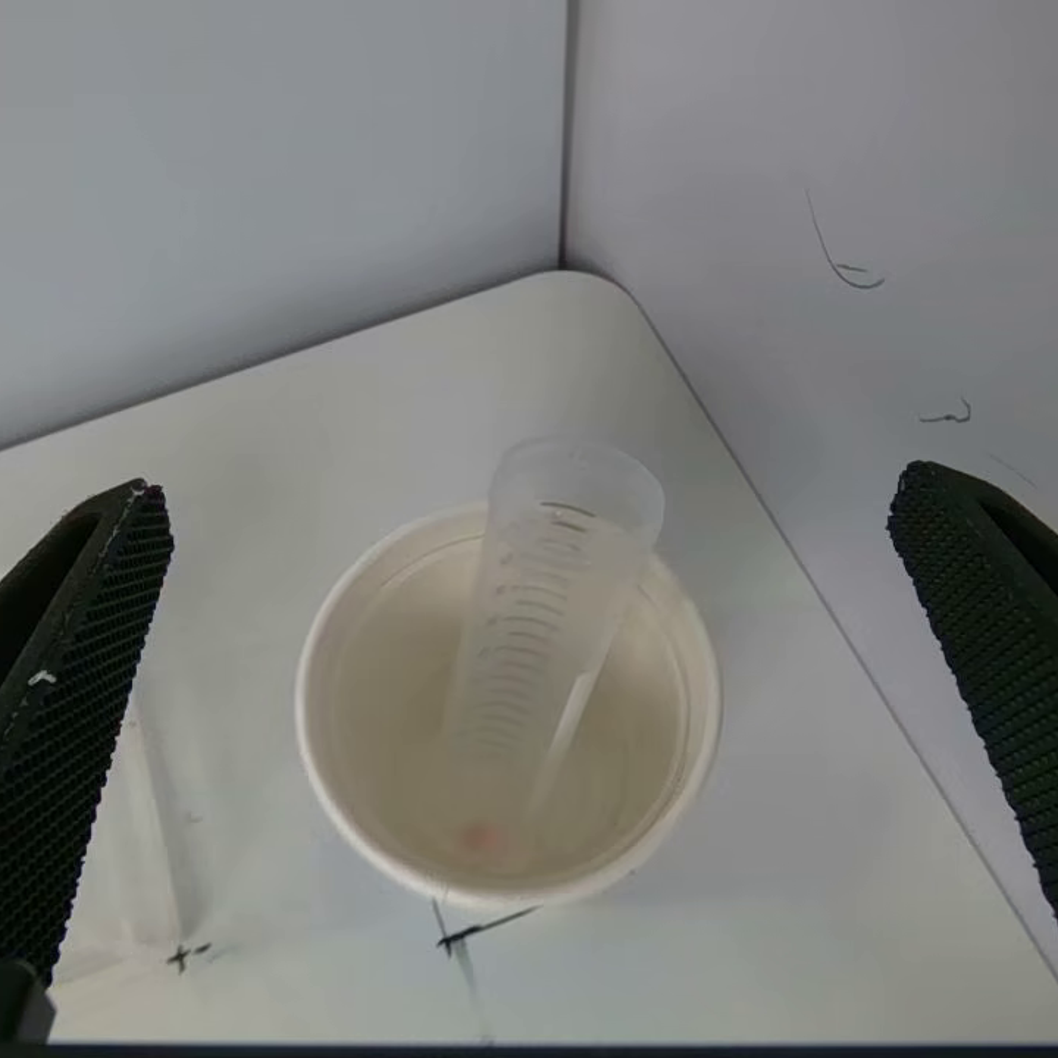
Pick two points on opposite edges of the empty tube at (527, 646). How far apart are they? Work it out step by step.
Physical size: about 2.7 cm
Opposite edges: (464, 628), (600, 667)
Size in pixels = sqrt((600 - 464)^2 + (667 - 628)^2) = 141 px
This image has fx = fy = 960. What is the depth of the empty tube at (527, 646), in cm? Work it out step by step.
Depth = focal length * physical size / size in pixels = 960 * 2.7 / 141 = 18.4 cm
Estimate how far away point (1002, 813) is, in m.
0.226
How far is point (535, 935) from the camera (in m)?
0.240
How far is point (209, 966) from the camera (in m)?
0.241
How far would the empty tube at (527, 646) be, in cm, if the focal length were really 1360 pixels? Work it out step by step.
Depth = focal length * physical size / size in pixels = 1360 * 2.7 / 141 = 26.0 cm
